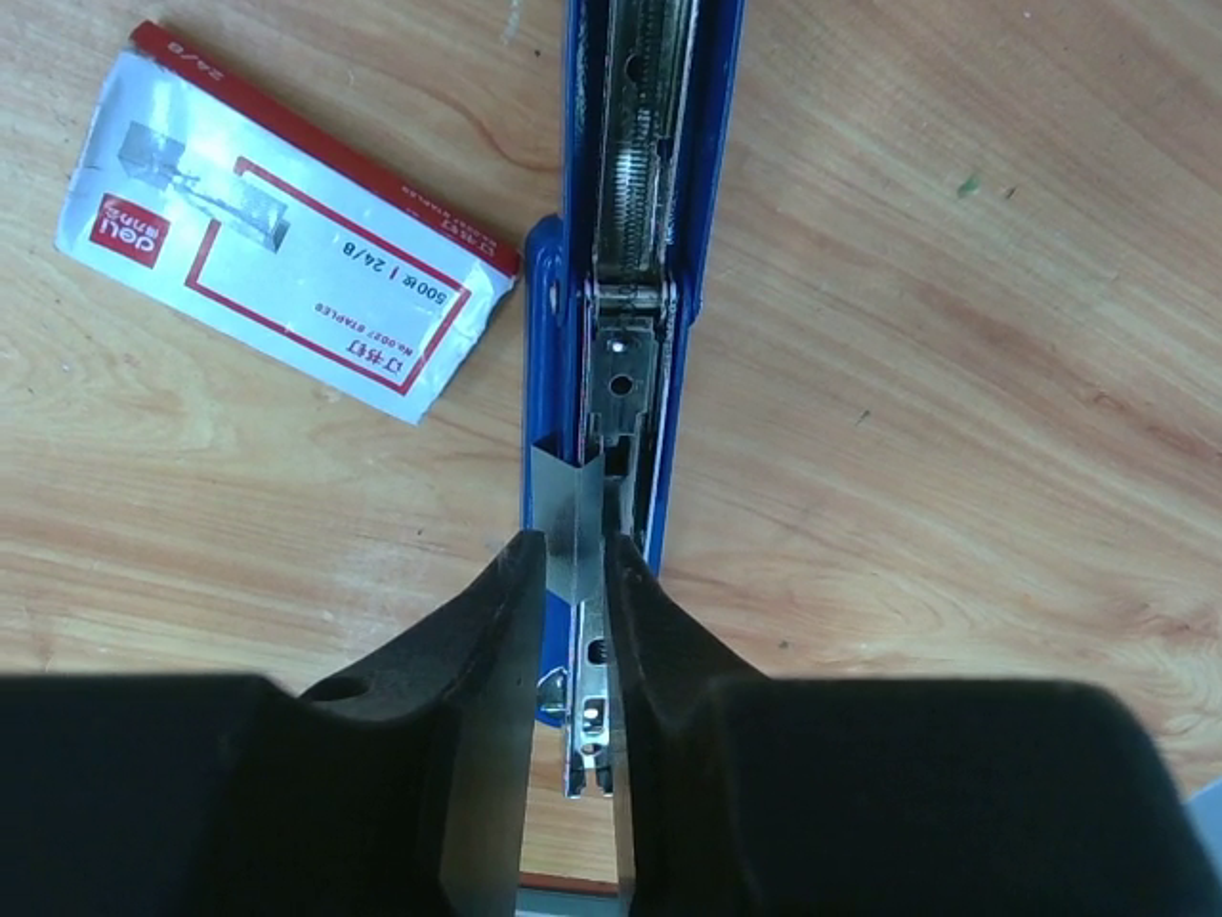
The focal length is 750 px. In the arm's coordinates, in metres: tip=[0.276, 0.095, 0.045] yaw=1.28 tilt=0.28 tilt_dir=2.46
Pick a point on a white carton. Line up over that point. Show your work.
White carton: at (214, 201)
Where the gripper would land: (573, 551)
Offset right in the image ≈ -0.056 m
Offset up in the image ≈ 0.066 m
Image right, in the arm's axes = (cos(yaw), sin(yaw)) = (cos(1.28), sin(1.28)) = (0.287, 0.958)
Image up, in the arm's axes = (-sin(yaw), cos(yaw)) = (-0.958, 0.287)
Move = offset right × image right + offset up × image up = -0.056 × (0.287, 0.958) + 0.066 × (-0.958, 0.287) = (-0.079, -0.035) m
Target = tip + move = (0.276, 0.095) + (-0.079, -0.035) = (0.197, 0.060) m
Distance to move = √((-0.079)² + (-0.035)²) = 0.086 m
Lined up already (within 0.02 m)? 0.086 ≥ 0.02, so no
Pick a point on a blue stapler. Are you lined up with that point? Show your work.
Blue stapler: at (617, 262)
Where the gripper would land: (573, 551)
Offset right in the image ≈ 0.009 m
Offset up in the image ≈ 0.058 m
Image right, in the arm's axes = (cos(yaw), sin(yaw)) = (cos(1.28), sin(1.28)) = (0.287, 0.958)
Image up, in the arm's axes = (-sin(yaw), cos(yaw)) = (-0.958, 0.287)
Move = offset right × image right + offset up × image up = 0.009 × (0.287, 0.958) + 0.058 × (-0.958, 0.287) = (-0.053, 0.025) m
Target = tip + move = (0.276, 0.095) + (-0.053, 0.025) = (0.223, 0.120) m
Distance to move = √((-0.053)² + 0.025²) = 0.059 m
Lined up (within 0.02 m)? 0.059 ≥ 0.02, so no
